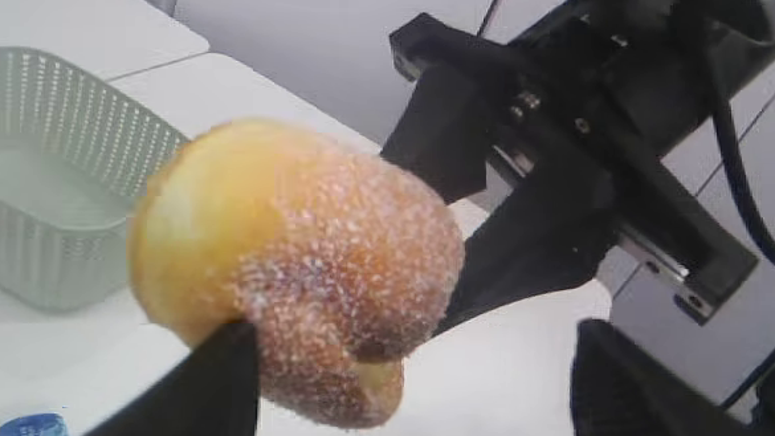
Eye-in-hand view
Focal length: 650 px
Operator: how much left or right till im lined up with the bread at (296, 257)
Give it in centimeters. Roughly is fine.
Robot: 2 cm left to line up with the bread at (296, 257).
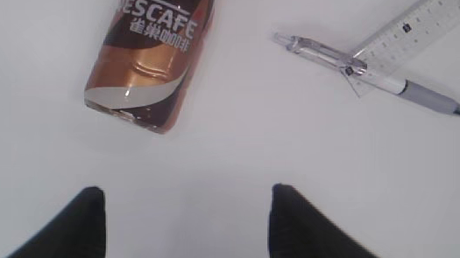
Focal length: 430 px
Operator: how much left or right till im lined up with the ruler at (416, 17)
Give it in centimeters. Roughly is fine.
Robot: 16 cm right to line up with the ruler at (416, 17).
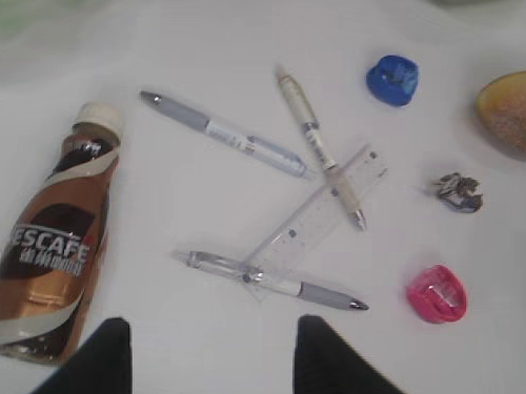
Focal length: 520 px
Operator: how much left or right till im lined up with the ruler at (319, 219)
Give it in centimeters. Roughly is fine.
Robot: 8 cm right to line up with the ruler at (319, 219).
